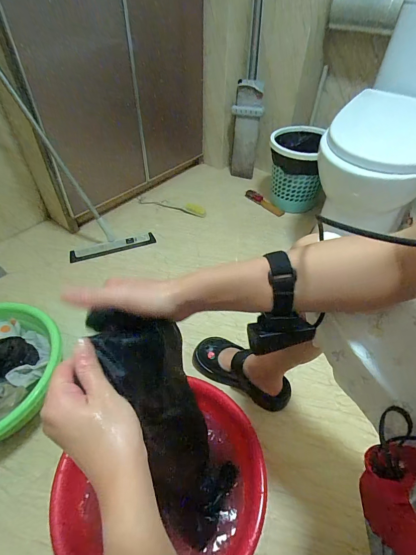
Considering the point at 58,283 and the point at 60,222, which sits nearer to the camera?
the point at 58,283

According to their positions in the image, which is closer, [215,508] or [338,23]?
[215,508]

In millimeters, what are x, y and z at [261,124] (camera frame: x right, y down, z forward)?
(237, -669, 1344)

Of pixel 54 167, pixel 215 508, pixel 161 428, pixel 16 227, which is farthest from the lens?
pixel 16 227

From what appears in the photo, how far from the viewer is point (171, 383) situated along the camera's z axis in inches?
25.72

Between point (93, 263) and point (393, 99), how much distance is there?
1.08m

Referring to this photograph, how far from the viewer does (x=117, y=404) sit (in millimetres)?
250

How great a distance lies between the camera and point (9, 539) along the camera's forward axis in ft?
1.84

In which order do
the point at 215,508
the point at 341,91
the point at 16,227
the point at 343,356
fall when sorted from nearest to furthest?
the point at 343,356 → the point at 215,508 → the point at 16,227 → the point at 341,91

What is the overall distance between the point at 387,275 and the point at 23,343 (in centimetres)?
77.0

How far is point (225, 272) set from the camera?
31.9cm

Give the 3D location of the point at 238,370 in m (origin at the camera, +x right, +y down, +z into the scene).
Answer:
(0.076, 0.229, 0.757)

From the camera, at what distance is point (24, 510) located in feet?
1.95

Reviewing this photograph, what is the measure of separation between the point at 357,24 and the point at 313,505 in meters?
1.52

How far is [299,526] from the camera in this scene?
59.5 cm

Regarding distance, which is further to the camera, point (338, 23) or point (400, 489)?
point (338, 23)

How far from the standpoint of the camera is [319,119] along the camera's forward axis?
136.9 cm

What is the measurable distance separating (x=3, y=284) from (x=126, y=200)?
0.56 m

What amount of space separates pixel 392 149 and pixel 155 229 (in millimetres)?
824

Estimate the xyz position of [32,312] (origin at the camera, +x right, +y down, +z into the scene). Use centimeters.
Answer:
(-45.5, 9.0, 79.4)

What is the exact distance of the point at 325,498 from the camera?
63.2cm

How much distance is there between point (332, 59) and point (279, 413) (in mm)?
1293

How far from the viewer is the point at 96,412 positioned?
0.24m
